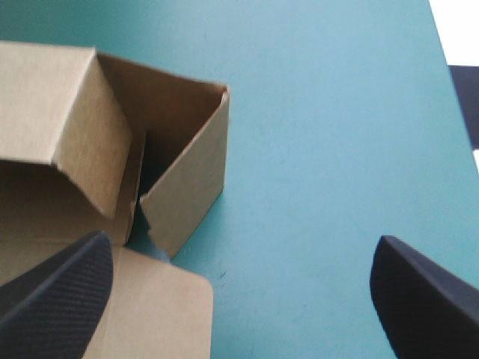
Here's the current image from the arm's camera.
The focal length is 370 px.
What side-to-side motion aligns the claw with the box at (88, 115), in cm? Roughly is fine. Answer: left by 12
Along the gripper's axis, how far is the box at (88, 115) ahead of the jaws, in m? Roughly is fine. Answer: 0.19
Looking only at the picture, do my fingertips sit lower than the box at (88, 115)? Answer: yes
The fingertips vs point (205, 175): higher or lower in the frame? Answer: lower
